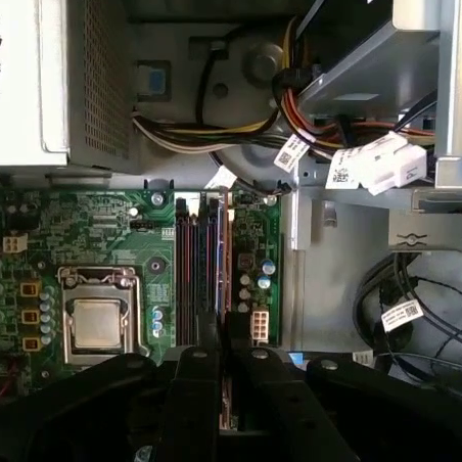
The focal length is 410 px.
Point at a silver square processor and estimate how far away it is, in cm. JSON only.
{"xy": [98, 318], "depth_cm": 26.2}
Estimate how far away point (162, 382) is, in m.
0.11
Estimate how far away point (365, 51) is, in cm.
13.2
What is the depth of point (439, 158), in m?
0.11
